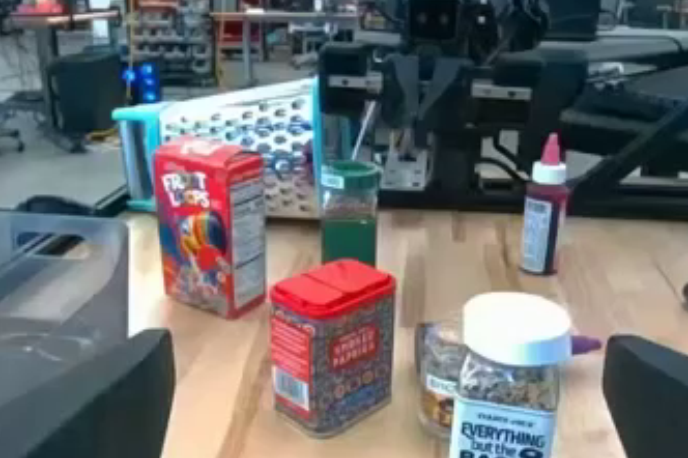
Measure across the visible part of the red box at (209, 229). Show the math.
True size ~ 8.5 cm
Endpoints: (160, 229), (264, 229)
Size in the image = 264 - 160 = 104 px
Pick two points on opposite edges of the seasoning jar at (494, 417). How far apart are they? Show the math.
True size ~ 4.4 cm
Endpoints: (455, 413), (554, 423)
Size in the image = sqrt((554 - 455)**2 + (423 - 413)**2) = 100 px
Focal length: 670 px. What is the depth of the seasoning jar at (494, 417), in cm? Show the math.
Depth = focal length * true size / size in the image = 670 * 4.4 / 100 = 29.5 cm
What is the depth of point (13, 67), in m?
4.01
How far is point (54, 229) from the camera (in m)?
0.49
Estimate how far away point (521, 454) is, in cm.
31.1
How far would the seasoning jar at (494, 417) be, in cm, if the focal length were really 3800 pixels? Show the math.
Depth = focal length * true size / size in the image = 3800 * 4.4 / 100 = 167.2 cm
